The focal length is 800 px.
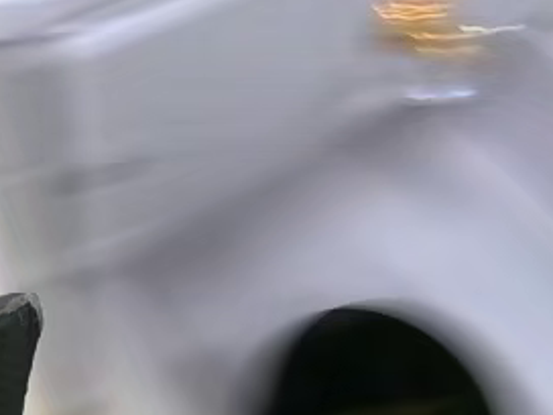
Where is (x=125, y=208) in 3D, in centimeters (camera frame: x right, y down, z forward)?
(-2.8, 0.0, 14.3)

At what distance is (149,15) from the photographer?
11.4 centimetres

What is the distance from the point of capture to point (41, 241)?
5.63 inches

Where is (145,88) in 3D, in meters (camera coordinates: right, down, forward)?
(-0.020, -0.018, 0.121)

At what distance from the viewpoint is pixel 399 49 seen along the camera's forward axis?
0.161m

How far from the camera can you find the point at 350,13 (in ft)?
0.465

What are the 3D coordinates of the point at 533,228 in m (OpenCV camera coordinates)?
(0.078, 0.006, 0.247)

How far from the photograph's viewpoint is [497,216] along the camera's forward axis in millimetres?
246

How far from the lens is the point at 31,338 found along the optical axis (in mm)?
98

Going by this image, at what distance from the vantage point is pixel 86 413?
0.619 feet

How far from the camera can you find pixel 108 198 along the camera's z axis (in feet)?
0.452

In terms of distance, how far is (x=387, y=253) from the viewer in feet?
0.738
